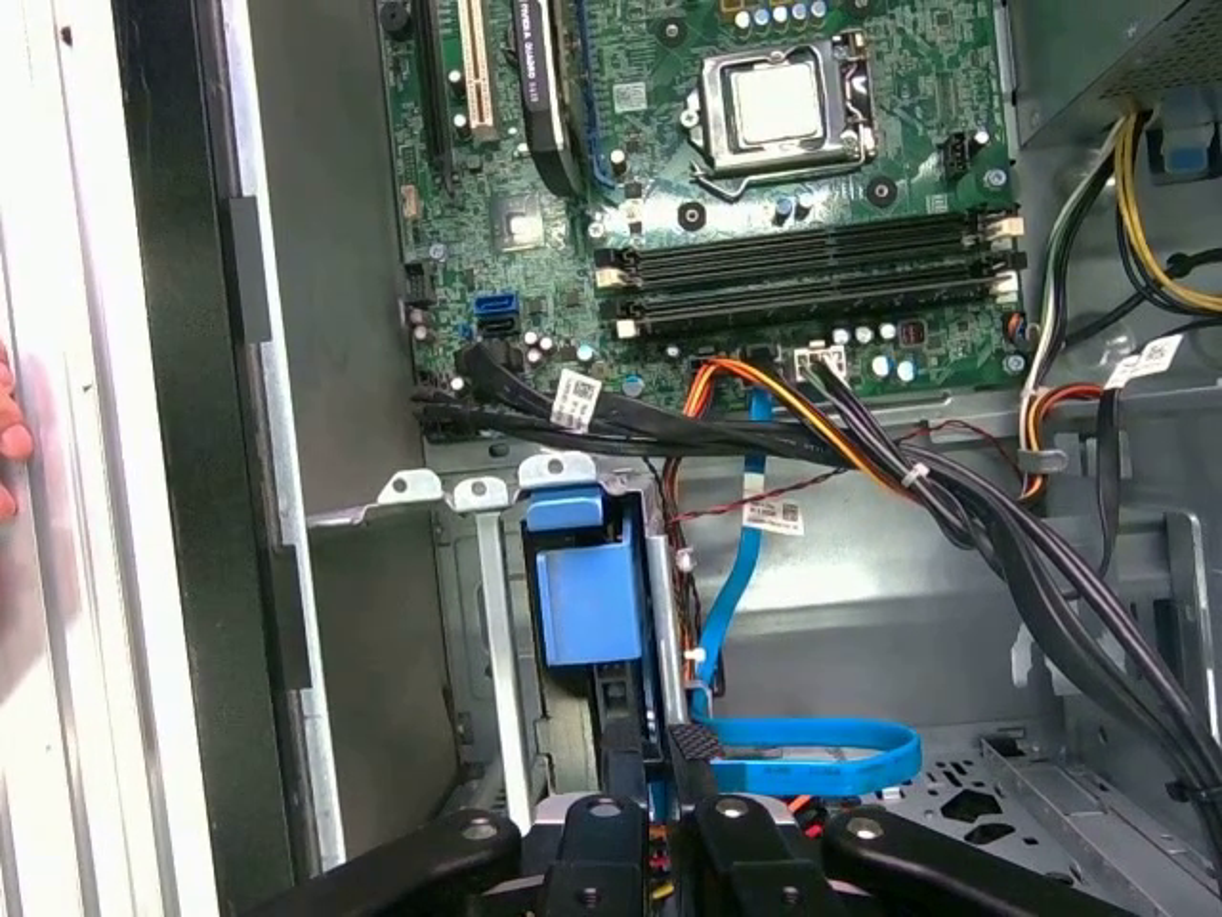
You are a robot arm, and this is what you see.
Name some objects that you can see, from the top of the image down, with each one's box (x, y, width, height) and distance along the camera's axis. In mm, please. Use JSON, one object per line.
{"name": "green motherboard", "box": [380, 0, 645, 407], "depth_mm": 308}
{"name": "CPU processor", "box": [680, 31, 196, 166], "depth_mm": 297}
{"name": "black cable bundle", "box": [1037, 157, 76, 227], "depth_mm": 291}
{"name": "black cable bundle", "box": [1096, 390, 25, 189], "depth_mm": 231}

